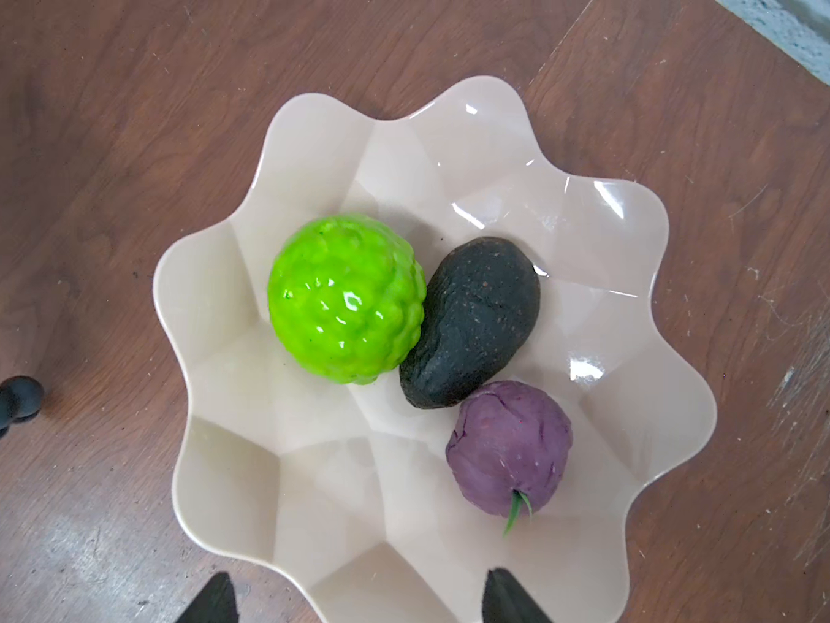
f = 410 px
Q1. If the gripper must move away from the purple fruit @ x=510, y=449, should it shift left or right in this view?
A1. Left

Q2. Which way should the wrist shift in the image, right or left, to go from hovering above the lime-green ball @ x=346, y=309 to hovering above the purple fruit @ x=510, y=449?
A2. Right

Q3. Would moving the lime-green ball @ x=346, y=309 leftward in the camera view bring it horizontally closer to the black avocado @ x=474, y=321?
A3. No

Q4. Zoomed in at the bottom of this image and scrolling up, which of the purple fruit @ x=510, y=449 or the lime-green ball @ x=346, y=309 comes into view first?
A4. The purple fruit

